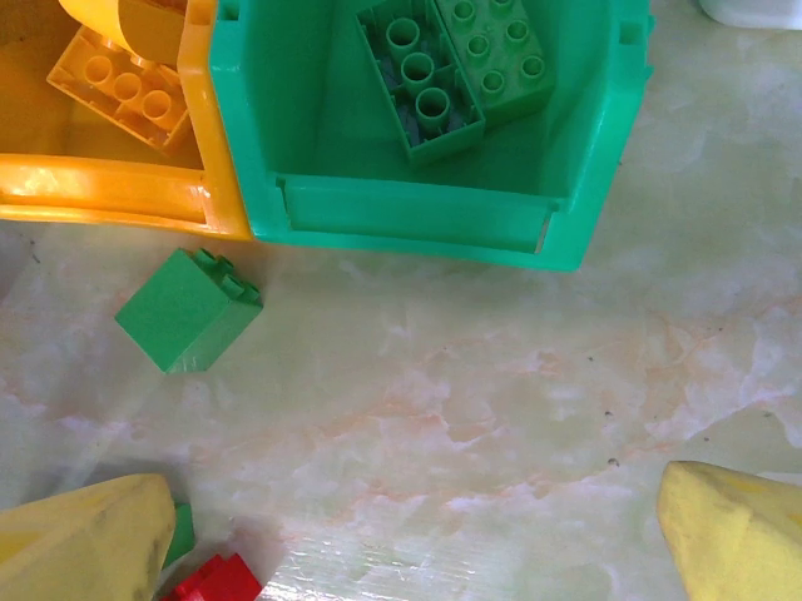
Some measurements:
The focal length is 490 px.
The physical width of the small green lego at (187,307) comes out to 0.048 m.
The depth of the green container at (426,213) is 0.167 m.
